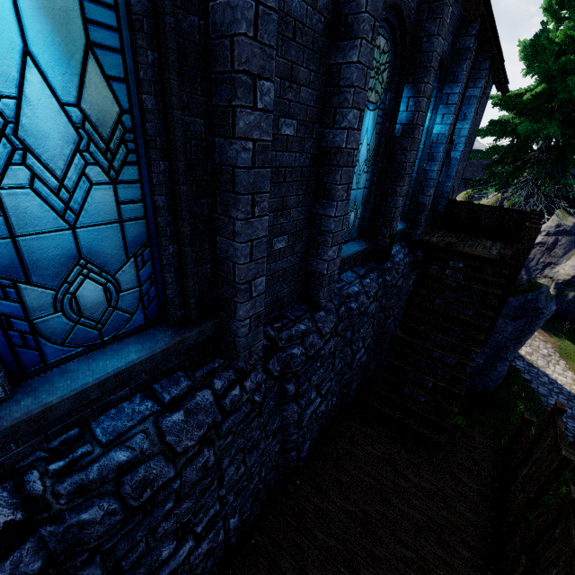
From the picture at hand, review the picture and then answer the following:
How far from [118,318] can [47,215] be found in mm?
1061

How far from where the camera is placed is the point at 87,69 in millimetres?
1977

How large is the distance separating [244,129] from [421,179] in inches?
309

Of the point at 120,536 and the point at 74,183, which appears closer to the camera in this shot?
the point at 74,183

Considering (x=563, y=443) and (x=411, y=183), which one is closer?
(x=563, y=443)

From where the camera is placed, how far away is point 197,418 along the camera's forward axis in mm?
3227

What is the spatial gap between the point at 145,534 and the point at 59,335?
2167 mm

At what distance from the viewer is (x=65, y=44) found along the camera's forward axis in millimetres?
1850

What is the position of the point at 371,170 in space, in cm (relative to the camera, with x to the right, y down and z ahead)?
(178, -249, 611)

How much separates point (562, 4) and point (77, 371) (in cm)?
2278

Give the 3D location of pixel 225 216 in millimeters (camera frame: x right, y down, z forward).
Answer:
(-656, -741, 3020)

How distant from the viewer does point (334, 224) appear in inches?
178

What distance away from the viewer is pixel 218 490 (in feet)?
12.6

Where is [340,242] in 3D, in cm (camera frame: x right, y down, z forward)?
(91, -77, 489)

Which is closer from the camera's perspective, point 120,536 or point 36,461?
point 36,461

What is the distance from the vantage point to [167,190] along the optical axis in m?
2.62

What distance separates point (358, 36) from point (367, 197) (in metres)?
3.19

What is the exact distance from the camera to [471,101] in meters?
9.88

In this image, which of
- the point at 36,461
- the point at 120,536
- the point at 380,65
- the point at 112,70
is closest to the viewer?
the point at 112,70

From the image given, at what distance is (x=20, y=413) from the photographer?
2148 millimetres

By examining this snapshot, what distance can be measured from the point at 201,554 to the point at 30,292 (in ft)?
12.6

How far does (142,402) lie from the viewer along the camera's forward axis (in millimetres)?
3068

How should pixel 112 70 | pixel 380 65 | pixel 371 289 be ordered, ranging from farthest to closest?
1. pixel 371 289
2. pixel 380 65
3. pixel 112 70
